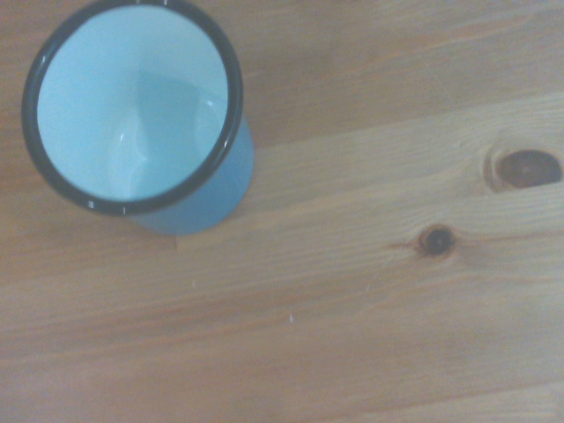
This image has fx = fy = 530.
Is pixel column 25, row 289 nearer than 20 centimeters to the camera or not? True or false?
False

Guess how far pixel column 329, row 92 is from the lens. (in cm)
29.3 centimeters

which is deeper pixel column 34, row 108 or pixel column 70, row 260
Pixel column 70, row 260

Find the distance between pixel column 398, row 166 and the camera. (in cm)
28.1 centimeters

